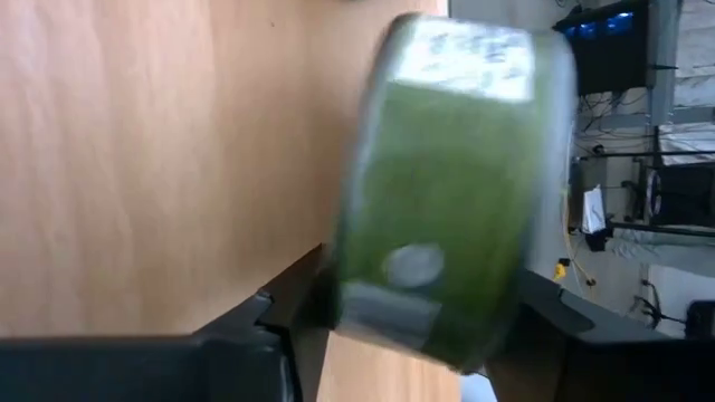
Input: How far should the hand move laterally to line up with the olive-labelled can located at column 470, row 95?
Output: Right by 1.1 centimeters.
